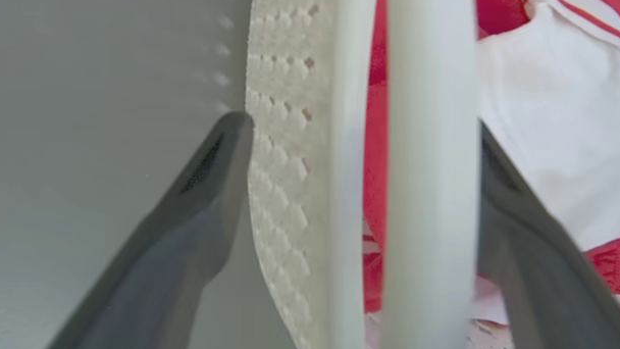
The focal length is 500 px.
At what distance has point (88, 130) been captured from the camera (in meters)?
0.19

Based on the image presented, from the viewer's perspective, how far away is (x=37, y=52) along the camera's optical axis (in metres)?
0.18

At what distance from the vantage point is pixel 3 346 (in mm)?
193

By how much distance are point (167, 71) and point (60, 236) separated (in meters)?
0.07

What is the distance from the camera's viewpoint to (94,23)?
0.593 ft

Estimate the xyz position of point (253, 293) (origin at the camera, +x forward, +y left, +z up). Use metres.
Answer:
(0.223, 0.024, -0.050)

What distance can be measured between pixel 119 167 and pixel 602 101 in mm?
179

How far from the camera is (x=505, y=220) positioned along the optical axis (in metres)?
0.08

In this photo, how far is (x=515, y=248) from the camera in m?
0.07

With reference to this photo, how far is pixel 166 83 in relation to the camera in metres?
0.20

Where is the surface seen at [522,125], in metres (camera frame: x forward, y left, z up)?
(0.163, -0.071, 0.016)

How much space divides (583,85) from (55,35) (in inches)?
7.33

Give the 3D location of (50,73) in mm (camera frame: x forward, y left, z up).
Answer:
(179, 94, 36)

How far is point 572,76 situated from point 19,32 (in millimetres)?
191

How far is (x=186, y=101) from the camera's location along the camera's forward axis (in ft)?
0.66

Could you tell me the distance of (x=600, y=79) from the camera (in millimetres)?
162

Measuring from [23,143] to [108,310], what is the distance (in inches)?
5.52
